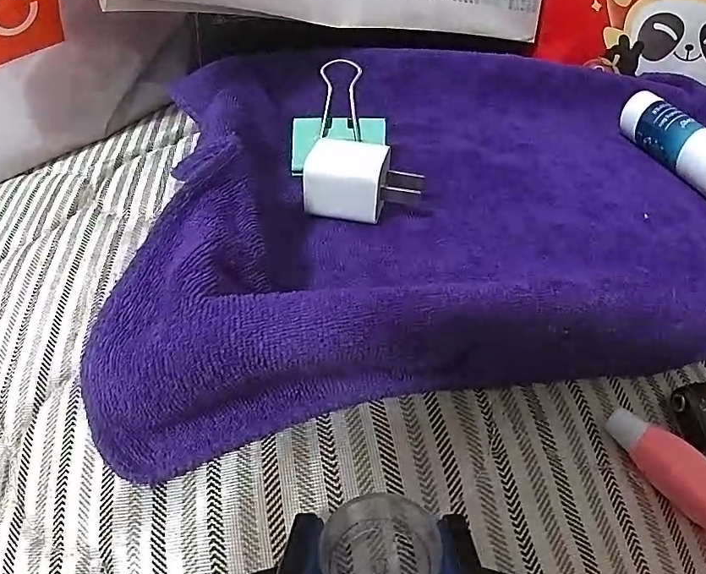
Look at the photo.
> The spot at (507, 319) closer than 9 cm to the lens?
Nope.
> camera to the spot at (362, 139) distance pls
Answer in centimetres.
The depth is 22.6 cm.
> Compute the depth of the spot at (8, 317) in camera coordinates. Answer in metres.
That's 0.176 m.
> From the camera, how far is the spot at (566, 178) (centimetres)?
About 24.0 cm.
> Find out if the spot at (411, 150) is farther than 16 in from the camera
Nope.
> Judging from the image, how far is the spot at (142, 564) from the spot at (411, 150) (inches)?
Straight line: 8.3 in.
